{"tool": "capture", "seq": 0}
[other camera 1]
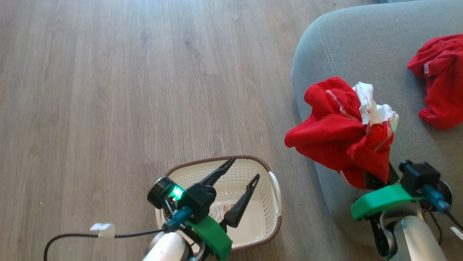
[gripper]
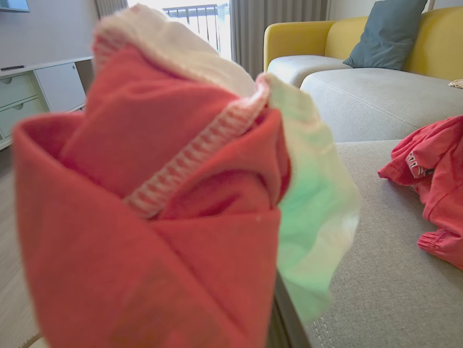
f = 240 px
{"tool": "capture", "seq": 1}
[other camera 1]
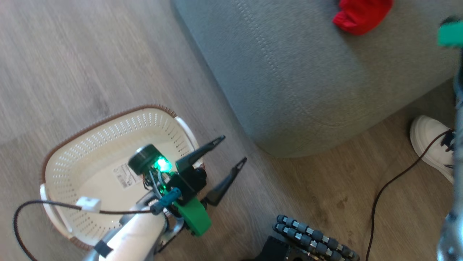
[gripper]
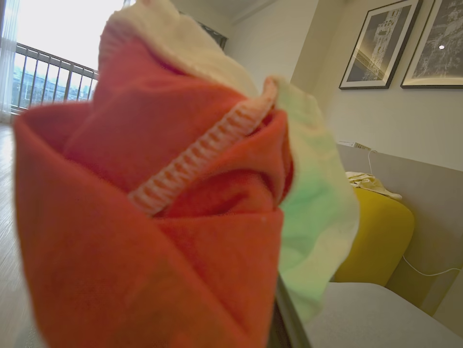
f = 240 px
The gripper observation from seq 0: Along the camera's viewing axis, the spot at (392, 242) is 268 millimetres out.
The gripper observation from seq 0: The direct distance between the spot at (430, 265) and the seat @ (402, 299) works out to 51 millimetres.
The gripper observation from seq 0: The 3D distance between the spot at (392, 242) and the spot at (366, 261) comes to 41 millimetres.
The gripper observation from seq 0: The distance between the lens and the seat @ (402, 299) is 217 millimetres.
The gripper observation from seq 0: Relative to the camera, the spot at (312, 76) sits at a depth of 1426 millimetres.
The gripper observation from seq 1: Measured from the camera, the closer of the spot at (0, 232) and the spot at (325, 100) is the spot at (0, 232).
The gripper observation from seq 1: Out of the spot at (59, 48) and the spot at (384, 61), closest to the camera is the spot at (384, 61).
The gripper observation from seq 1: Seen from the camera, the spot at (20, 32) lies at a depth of 2657 millimetres.
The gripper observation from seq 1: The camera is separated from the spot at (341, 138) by 1881 millimetres.
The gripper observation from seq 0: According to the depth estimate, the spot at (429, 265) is 236 millimetres from the camera.
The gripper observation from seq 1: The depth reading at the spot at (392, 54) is 1669 millimetres.
